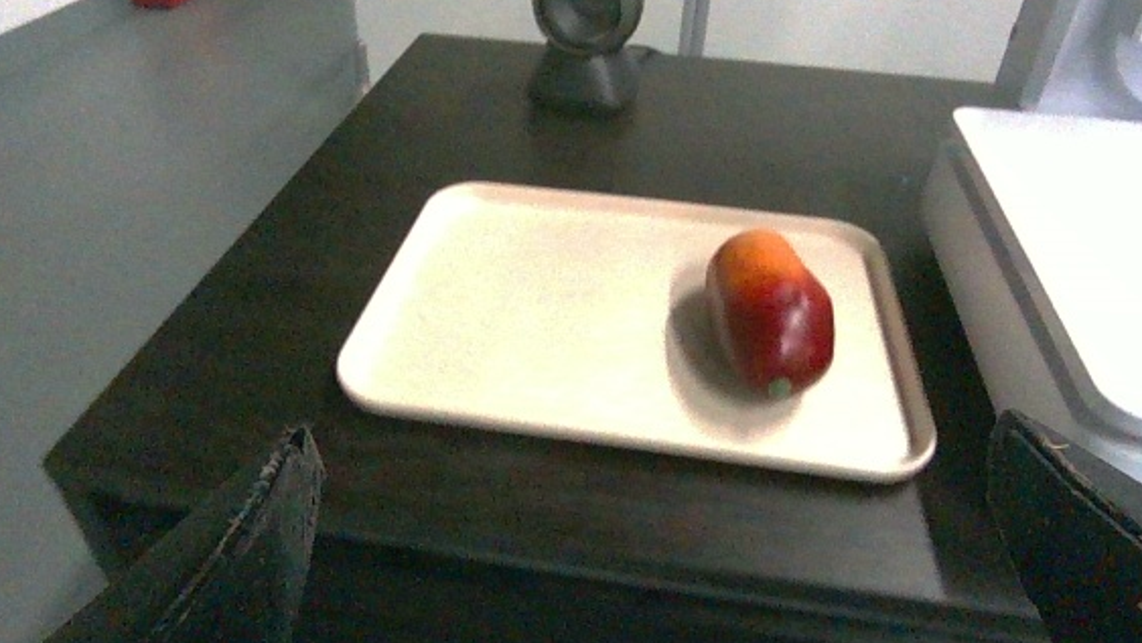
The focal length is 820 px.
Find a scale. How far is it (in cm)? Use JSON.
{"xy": [1118, 19], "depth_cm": 53.3}
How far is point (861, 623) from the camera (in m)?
0.344
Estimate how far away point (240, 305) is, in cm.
47.8
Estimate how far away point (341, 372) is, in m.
0.419
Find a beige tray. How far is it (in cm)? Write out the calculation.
Pixel: (532, 311)
Endpoints: (378, 287), (912, 359)
Apparent size = √((912 - 378)² + (359 - 287)²) = 539 px
True size ≈ 30.2 cm
Depth = focal length · true size / apparent size = 820 · 30.2 / 539 = 45.9 cm
